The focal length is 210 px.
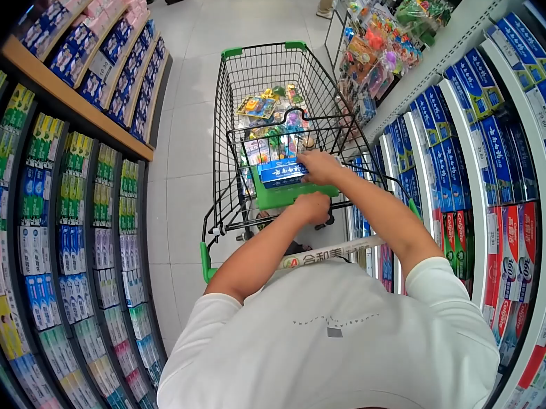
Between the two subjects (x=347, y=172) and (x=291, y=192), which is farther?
(x=291, y=192)

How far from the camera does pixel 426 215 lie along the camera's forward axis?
57.6cm

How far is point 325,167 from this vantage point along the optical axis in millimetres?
461

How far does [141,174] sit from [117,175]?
244mm

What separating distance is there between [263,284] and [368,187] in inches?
10.52

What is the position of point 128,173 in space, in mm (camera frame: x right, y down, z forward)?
(-958, -217, 1165)

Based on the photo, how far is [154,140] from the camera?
1407 mm

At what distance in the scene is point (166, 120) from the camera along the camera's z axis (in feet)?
4.834

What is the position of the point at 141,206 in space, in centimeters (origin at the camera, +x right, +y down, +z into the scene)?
(-92.4, 0.0, 129.5)

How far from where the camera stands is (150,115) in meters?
1.320

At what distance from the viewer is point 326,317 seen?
23.4cm

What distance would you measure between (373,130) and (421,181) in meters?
0.425

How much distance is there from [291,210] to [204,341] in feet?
0.960

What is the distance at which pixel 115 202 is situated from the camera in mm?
1050

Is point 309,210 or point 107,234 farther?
point 107,234

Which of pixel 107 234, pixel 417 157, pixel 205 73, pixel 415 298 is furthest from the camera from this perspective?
pixel 205 73

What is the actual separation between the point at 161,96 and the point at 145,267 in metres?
1.367

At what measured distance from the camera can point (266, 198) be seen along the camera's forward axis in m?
0.653

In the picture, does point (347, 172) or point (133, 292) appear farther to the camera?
point (133, 292)

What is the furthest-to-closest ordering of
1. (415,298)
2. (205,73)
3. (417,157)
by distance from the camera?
(205,73)
(417,157)
(415,298)

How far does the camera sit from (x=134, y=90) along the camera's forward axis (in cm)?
104.3

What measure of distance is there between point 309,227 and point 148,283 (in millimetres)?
1209

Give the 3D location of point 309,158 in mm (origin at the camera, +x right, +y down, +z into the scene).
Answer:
(86, -111, 499)
